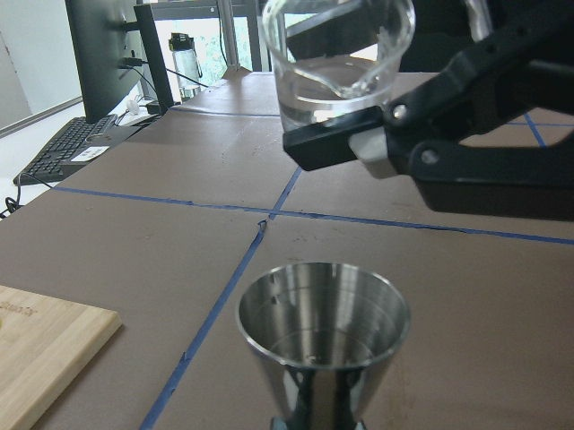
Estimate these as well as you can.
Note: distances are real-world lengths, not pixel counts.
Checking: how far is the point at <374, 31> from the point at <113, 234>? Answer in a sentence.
My estimate is 51.4 cm.
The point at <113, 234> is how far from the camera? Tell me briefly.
57.1 cm or so.
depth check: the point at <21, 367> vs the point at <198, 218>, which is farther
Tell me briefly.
Looks like the point at <198, 218>.
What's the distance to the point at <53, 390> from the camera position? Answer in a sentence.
The point at <53, 390> sits about 35.0 cm away.
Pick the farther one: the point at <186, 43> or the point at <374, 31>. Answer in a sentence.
The point at <186, 43> is farther.
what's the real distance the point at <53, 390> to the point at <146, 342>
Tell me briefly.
Just about 8.5 cm.
